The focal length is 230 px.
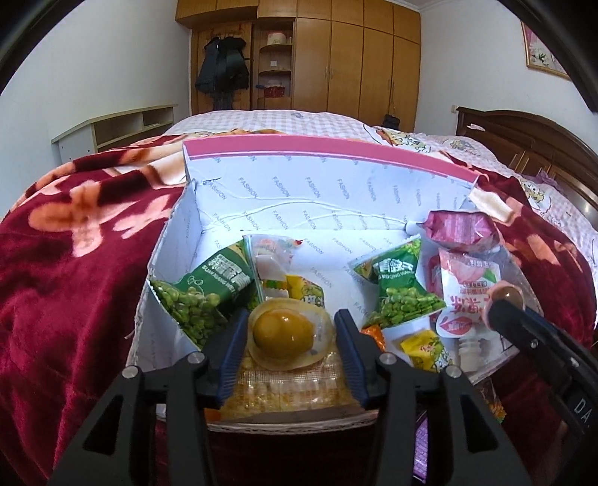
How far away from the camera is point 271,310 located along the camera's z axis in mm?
110

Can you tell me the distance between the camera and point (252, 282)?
0.407ft

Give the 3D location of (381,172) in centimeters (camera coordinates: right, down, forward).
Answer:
(7.9, -7.1, 17.6)

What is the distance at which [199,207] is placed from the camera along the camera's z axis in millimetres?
184

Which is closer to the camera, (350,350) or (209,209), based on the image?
(350,350)

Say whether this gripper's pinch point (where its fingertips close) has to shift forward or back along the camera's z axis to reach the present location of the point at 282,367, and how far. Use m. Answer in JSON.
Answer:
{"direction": "back", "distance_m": 0.033}

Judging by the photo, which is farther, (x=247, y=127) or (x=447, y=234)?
(x=247, y=127)

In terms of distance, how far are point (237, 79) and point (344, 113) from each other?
1.47m

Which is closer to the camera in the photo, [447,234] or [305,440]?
[305,440]

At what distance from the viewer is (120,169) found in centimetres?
28.2

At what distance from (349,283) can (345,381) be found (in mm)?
88

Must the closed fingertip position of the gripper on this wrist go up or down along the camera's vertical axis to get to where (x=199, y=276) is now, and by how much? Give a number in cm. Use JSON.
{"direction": "up", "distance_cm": 2.3}

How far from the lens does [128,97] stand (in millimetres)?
1246

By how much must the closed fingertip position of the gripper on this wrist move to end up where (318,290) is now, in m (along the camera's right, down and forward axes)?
(0.019, -0.013, 0.013)

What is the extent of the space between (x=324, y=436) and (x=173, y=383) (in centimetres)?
9.0

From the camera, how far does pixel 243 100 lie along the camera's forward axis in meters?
2.57

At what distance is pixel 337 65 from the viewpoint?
193.4 cm

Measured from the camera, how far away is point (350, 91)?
2128 mm

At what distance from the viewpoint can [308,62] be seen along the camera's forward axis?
1926 mm

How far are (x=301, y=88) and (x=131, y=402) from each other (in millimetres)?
2877

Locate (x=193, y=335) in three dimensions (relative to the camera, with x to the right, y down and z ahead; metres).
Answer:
(-0.049, 0.041, 0.105)

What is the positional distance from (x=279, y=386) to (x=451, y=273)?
144 mm

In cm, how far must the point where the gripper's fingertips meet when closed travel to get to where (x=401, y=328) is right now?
8.1

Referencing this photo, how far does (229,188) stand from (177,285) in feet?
0.32

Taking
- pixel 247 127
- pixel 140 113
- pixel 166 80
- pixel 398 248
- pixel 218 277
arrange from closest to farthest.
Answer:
1. pixel 218 277
2. pixel 398 248
3. pixel 247 127
4. pixel 140 113
5. pixel 166 80

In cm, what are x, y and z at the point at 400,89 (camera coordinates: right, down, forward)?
(139.0, -206.5, 204.5)

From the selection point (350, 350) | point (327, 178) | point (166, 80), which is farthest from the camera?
point (166, 80)
